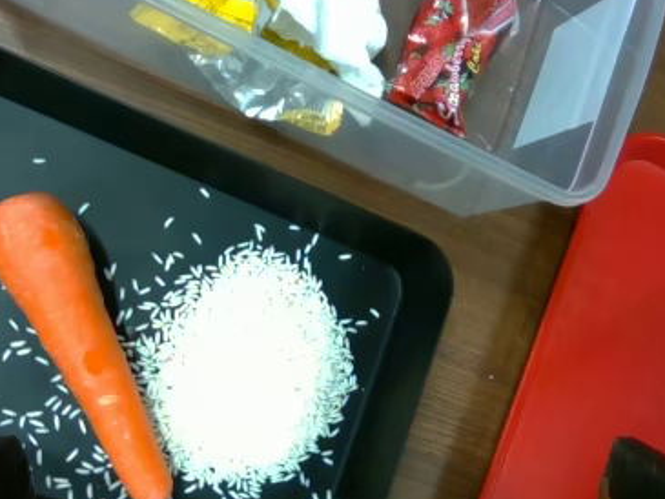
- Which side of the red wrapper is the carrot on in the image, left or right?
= left
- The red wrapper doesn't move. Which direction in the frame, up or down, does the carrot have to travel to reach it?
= up
